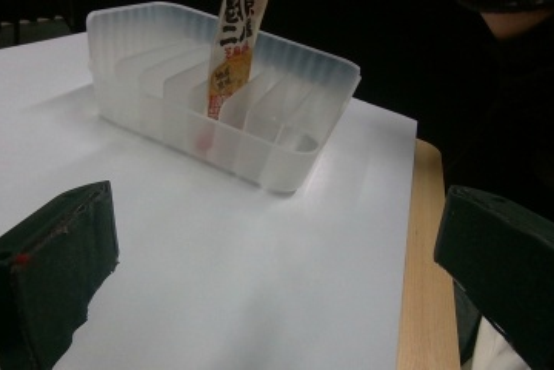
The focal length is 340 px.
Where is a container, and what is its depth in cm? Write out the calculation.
Pixel: (150, 37)
Edges: (89, 50), (330, 132)
Size in pixels = √((330 − 89)² + (132 − 50)²) = 255 px
Physical size ≈ 25.2 cm
Depth = focal length × physical size ÷ size in pixels = 340 × 25.2 ÷ 255 = 33.6 cm
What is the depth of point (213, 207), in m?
0.27
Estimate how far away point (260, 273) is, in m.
0.23
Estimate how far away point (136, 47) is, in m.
0.35
